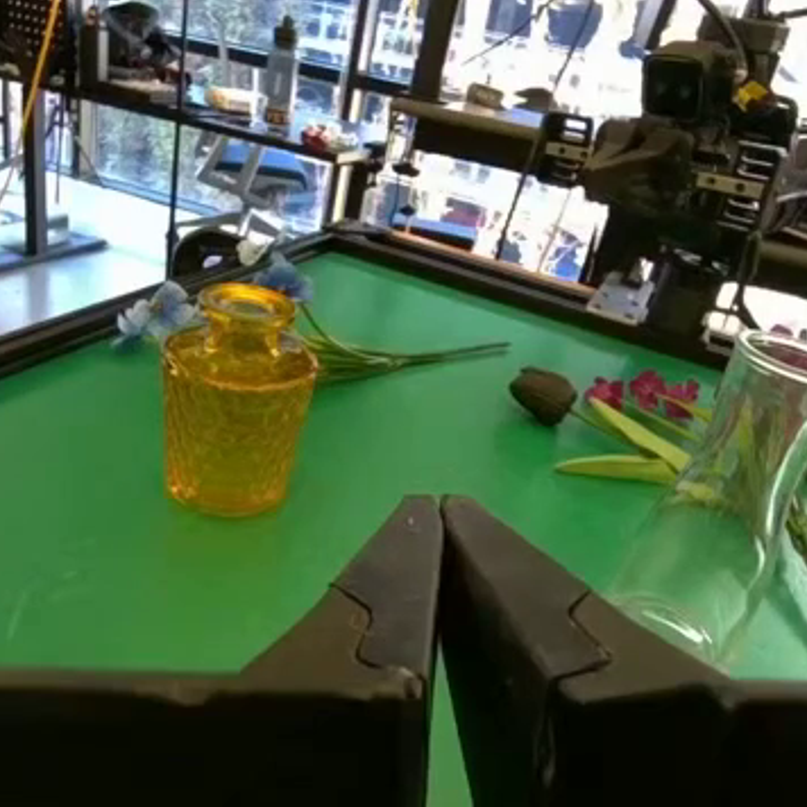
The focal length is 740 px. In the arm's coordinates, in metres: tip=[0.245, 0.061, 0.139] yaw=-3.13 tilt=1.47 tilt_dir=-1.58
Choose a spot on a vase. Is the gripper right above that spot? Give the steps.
Vase: pixel (241, 368)
Spot straight below the gripper: below the picture
Offset right in the picture ≈ -0.048 m
Offset up in the picture ≈ 0.217 m
Picture right, in the arm's axes = (cos(yaw), sin(yaw)) = (cos(-3.13), sin(-3.13)) = (-1.000, -0.012)
Picture up, in the arm's axes = (-sin(yaw), cos(yaw)) = (0.012, -1.000)
Move = offset right · picture right + offset up · picture up = -0.048 · (-1.000, -0.012) + 0.217 · (0.012, -1.000) = (0.051, -0.216) m
New position = tip + move = (0.245, 0.061) + (0.051, -0.216) = (0.296, -0.155) m
Length of the move = √(0.051² + (-0.216)²) = 0.222 m
Lined up (within 0.02 m)? 0.222 ≥ 0.02, so no
